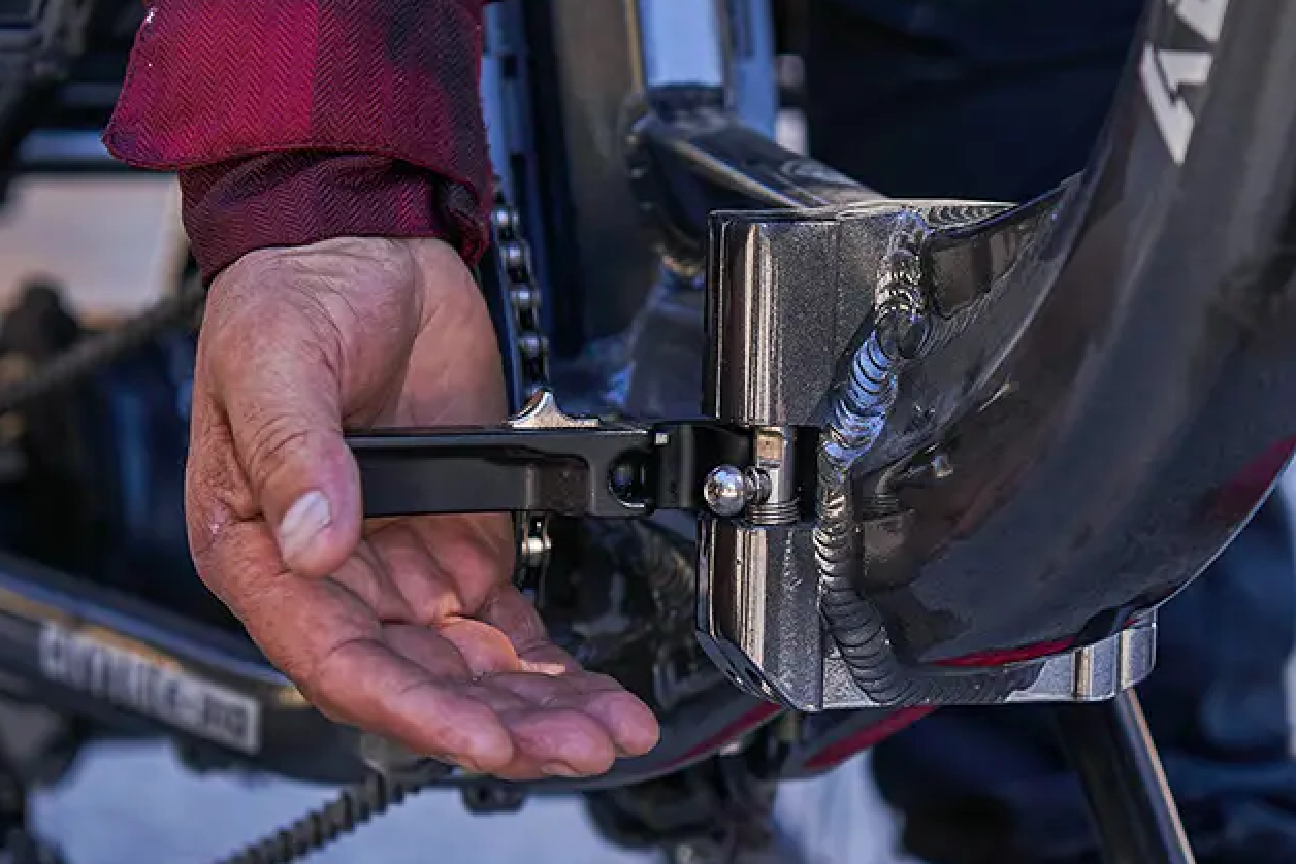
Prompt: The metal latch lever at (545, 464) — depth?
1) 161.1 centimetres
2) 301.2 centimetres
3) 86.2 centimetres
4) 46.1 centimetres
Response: 3

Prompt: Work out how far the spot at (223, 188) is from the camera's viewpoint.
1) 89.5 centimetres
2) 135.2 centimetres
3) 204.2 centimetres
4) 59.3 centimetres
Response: 1

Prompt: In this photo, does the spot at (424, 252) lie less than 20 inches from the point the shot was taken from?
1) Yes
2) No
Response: 2

